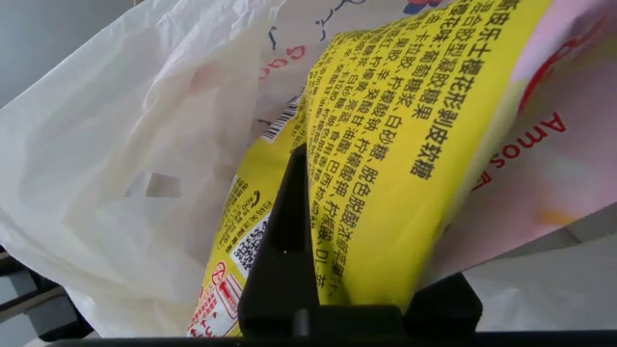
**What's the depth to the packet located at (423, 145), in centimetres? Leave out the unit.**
6.0

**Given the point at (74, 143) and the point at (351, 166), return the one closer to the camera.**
point at (351, 166)

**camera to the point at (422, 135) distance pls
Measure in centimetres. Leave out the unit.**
6.1

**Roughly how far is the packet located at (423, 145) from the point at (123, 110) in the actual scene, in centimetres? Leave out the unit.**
12.3

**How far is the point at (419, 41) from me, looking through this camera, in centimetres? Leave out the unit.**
7.2

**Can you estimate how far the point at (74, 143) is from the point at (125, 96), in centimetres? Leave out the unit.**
2.9

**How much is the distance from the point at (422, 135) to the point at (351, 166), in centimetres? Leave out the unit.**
1.7

